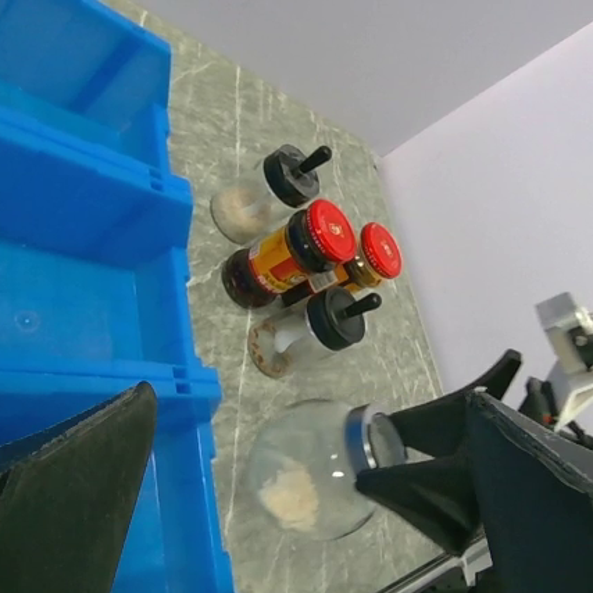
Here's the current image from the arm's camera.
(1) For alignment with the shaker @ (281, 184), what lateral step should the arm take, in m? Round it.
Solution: 0.05 metres to the left
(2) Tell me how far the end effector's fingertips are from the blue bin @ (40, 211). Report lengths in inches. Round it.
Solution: Approx. 13 inches
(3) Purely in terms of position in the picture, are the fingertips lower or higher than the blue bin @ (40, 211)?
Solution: Lower
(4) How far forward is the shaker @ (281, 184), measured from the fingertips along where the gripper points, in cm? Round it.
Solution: Approx. 39 centimetres
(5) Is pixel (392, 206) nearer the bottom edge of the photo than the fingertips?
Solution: No
